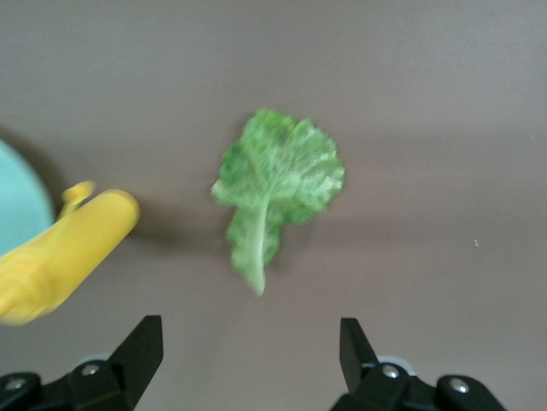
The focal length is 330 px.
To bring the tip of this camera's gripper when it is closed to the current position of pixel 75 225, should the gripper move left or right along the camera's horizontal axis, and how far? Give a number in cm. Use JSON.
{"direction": "left", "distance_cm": 14.5}

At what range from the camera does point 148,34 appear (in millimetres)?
289

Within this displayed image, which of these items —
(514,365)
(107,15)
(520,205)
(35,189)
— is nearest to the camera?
(107,15)

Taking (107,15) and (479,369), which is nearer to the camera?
(107,15)

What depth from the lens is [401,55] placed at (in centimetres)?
29.7

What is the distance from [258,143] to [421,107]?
159 mm

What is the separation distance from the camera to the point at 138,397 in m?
0.124

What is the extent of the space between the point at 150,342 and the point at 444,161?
31.0cm

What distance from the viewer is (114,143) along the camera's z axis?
32.0cm

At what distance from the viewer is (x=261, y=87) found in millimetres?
305

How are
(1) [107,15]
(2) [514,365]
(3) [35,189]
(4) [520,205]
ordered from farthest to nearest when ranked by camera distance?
(2) [514,365] → (4) [520,205] → (3) [35,189] → (1) [107,15]

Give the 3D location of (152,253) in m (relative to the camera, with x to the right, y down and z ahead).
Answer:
(-0.134, 0.051, 0.361)

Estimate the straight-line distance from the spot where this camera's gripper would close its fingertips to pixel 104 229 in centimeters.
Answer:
17.9

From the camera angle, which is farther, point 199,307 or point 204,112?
point 199,307

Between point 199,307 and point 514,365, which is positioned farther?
point 514,365

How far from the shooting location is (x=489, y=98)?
310mm

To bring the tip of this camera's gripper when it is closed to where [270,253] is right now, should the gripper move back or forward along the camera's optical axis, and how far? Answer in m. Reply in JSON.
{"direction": "forward", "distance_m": 0.181}

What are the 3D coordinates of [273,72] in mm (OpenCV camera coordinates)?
(-2, -123, 301)

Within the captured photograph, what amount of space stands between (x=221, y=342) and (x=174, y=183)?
0.668 ft

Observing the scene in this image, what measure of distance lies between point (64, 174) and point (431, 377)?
1.616ft

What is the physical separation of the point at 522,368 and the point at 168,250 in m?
0.464

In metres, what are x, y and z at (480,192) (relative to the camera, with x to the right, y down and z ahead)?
(0.213, -0.015, 0.341)

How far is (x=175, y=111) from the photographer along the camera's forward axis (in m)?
0.311

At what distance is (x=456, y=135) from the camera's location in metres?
0.321

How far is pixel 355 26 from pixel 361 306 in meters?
0.292

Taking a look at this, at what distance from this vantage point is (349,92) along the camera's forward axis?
0.307 meters

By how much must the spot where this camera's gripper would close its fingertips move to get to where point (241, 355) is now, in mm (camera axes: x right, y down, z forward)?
(-31, 124, 245)
